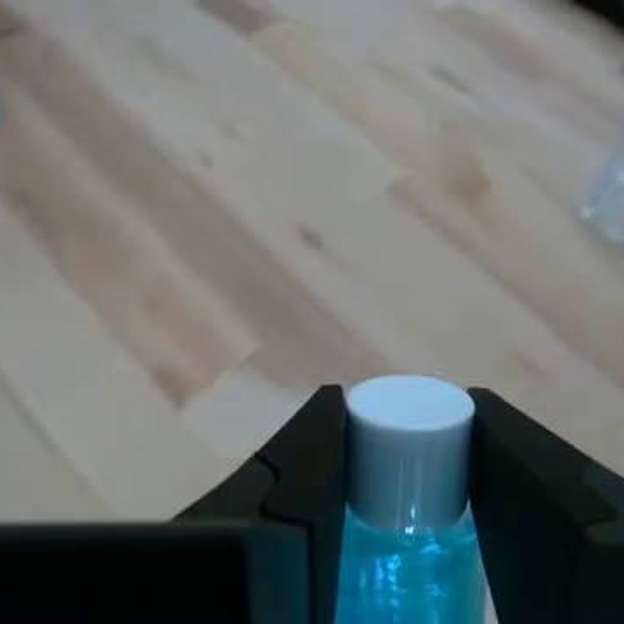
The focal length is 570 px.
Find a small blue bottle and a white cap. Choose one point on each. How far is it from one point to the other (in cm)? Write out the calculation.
Small blue bottle: pixel (411, 565), depth ≈ 9.7 cm
White cap: pixel (411, 413), depth ≈ 9.2 cm
Offset across the image ≈ 2.7 cm
Depth offset = 9.7 − 9.2 = 0.5 cm
Total distance = √(offset across the image² + depth offset²) = √(2.7² + 0.5²) = 2.7 cm
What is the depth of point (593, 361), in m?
0.266
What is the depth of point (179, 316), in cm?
25.6
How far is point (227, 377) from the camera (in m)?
0.244
